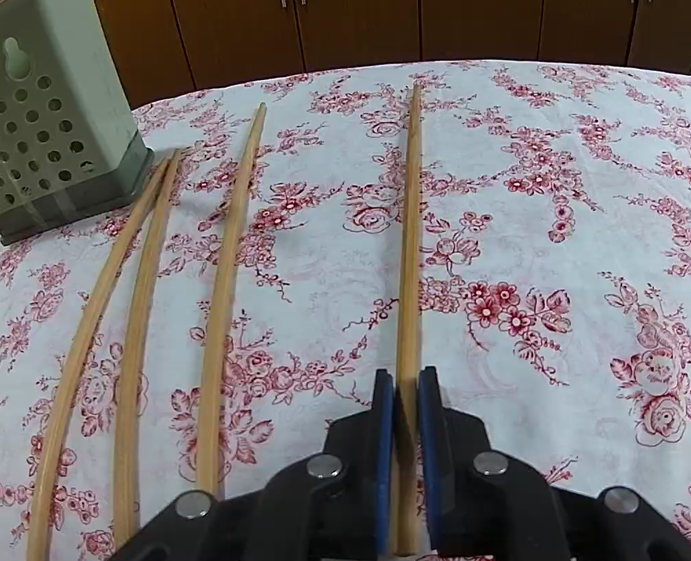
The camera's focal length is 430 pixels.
By my estimate, the surface at (115, 168) is 8.2 in from the camera.
The vector from the surface at (491, 300) to the surface at (178, 324) has a length of 4.7 in.
Between the surface at (491, 300) and the surface at (609, 195), the lens is nearest to the surface at (491, 300).
The camera is separated from the surface at (342, 160) by 8.5 in.
The depth offset of the surface at (545, 69) relative to the surface at (618, 118) is 2.2 in.
